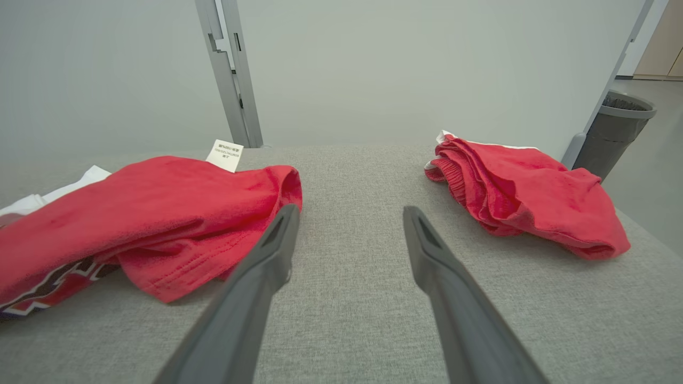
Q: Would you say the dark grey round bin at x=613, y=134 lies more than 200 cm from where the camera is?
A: No.
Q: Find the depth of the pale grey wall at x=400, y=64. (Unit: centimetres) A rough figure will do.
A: Approx. 62 cm.
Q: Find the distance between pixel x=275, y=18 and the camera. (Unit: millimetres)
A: Approx. 545 mm.
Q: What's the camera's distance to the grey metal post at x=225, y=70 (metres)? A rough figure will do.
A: Approx. 0.59 m.
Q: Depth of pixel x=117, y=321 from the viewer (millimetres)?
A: Approx. 172 mm.
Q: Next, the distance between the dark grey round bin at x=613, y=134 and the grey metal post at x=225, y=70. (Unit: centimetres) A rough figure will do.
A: Approx. 114 cm.
